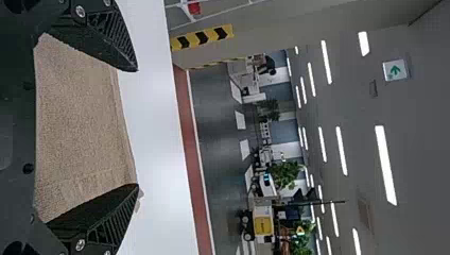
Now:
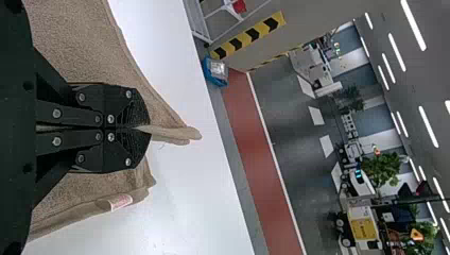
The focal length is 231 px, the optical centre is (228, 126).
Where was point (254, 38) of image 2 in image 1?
[202, 42]
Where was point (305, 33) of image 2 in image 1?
[247, 48]
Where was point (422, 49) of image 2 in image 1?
[329, 82]
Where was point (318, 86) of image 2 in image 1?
[246, 93]
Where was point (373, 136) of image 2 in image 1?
[281, 145]
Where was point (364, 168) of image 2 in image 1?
[271, 172]
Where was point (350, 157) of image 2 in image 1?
[262, 162]
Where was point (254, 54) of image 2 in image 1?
[198, 56]
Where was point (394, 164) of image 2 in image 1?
[294, 171]
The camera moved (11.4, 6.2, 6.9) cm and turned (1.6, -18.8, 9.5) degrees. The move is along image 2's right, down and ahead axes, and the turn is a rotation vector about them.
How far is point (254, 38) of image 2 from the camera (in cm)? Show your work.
Match in image 1: (202, 42)
Lens distortion: small
Without the rotation = (202, 42) rotated by (-1.6, 18.8, -9.5) degrees = (265, 48)
Parallax in x = 265 - 254 = 11 px
Pixels from centre = 265 - 228 = 37 px
Depth = (focal length * move right - pixels from centre * move ahead) / parallax = (231 * 11.4 - 37 * 6.9) / 11 = (2633.4 - 255.3) / 11 = 2378.1 / 11 = 216.2 cm
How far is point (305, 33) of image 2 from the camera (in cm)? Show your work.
Match in image 1: (247, 48)
Lens distortion: small
Without the rotation = (247, 48) rotated by (-1.6, 18.8, -9.5) degrees = (313, 41)
Parallax in x = 313 - 305 = 8 px, too small to triangulate
Estimated depth: about 237.2 cm
